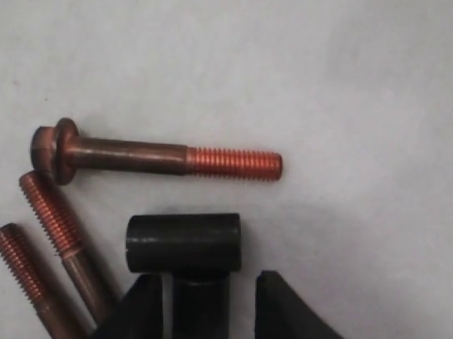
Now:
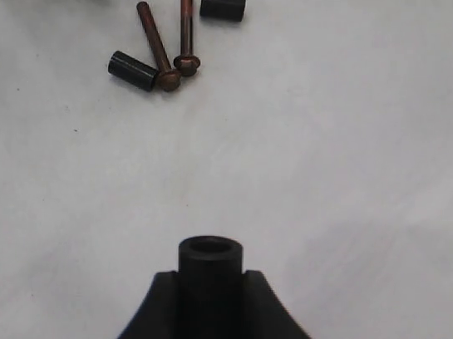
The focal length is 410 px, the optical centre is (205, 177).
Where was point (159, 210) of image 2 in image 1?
out of view
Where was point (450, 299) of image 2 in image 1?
out of view
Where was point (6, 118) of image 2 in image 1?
out of view
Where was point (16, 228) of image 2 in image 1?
out of view
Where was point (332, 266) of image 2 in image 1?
out of view
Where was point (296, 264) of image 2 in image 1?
out of view
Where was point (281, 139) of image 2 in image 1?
out of view
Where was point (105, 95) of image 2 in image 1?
out of view
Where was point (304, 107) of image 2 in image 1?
out of view
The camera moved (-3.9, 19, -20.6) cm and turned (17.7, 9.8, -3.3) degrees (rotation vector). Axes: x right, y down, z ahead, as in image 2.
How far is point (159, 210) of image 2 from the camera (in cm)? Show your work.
Match in image 1: out of view, so can't triangulate
Estimated depth ≈ 29.6 cm
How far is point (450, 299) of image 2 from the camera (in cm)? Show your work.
Match in image 1: out of view, so can't triangulate
Estimated depth ≈ 31.1 cm
